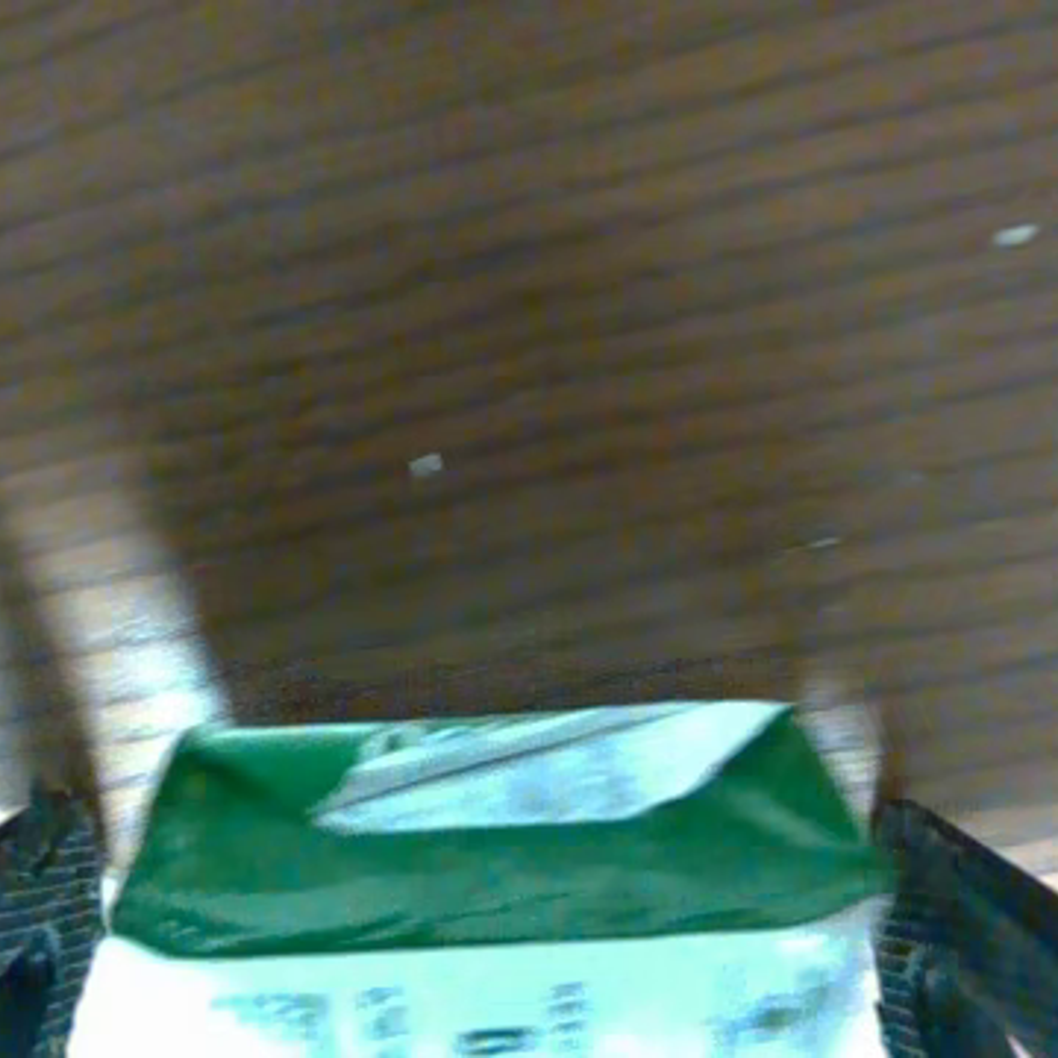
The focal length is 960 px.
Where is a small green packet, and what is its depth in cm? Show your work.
Position in the image: (577, 883)
Opposite edges: (126, 882), (887, 877)
Size in pixels = √((887 − 126)² + (882 − 877)²) = 761 px
Real size ≈ 6.4 cm
Depth = focal length × real size / size in pixels = 960 × 6.4 / 761 = 8.1 cm
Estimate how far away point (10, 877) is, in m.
0.079
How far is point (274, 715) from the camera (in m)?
0.092
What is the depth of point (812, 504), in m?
0.082
